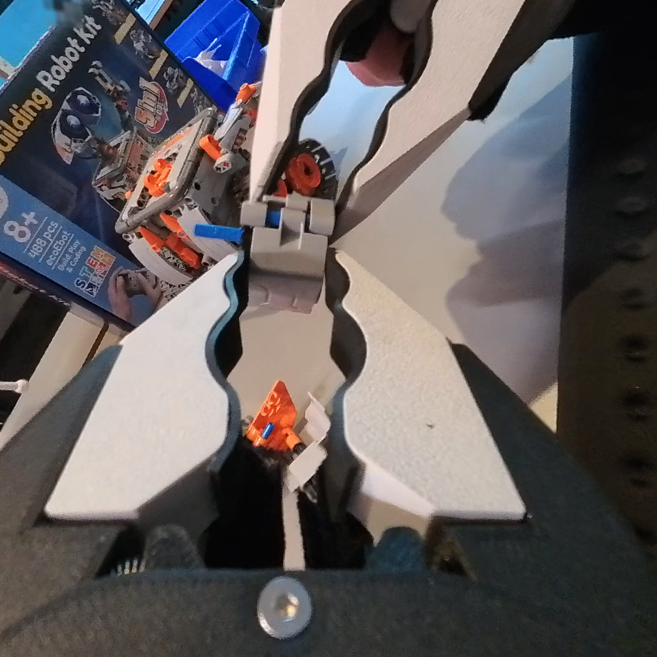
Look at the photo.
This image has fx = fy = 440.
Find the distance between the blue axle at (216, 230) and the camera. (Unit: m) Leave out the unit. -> 0.145
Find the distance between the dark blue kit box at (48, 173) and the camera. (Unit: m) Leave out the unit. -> 0.380
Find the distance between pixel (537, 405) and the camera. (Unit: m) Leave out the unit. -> 0.208
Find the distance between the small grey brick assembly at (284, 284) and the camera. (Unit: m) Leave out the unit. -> 0.142
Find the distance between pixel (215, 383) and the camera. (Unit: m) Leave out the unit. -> 0.083
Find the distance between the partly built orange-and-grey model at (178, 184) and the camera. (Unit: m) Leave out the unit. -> 0.281
